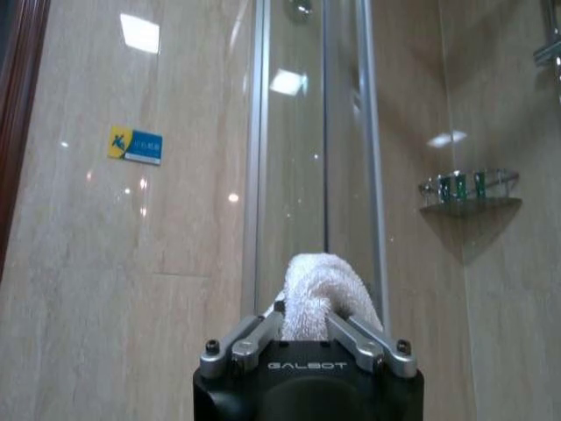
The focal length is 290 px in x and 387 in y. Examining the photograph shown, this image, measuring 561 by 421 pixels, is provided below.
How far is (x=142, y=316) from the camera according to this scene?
67.0 cm

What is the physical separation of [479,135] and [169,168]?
3.687 ft

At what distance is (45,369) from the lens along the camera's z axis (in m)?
0.589

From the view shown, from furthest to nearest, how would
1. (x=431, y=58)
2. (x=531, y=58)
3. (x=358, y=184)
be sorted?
(x=431, y=58) > (x=531, y=58) > (x=358, y=184)

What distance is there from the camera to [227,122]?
831mm

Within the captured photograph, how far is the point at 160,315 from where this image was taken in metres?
0.685

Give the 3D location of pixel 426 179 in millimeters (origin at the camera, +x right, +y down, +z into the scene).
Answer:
(556, -109, 1121)

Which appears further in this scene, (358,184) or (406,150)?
(406,150)

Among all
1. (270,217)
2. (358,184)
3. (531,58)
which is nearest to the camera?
(358,184)

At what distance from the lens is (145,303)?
0.678 metres

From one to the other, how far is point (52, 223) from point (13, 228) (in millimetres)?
65

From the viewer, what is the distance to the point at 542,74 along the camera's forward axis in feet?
3.064

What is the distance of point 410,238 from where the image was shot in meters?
1.040

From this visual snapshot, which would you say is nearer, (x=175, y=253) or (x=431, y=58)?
(x=175, y=253)

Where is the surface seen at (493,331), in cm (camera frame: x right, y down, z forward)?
(72.5, 30.1, 99.4)

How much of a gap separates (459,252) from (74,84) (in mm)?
1323

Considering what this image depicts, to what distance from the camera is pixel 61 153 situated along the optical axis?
664mm

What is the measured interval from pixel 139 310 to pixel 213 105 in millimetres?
454

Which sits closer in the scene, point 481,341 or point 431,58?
point 481,341

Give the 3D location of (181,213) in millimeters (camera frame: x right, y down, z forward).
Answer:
(-266, -5, 743)

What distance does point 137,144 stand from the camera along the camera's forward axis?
0.729 meters

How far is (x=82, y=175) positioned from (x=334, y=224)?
0.606 m

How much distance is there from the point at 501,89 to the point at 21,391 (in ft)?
5.017
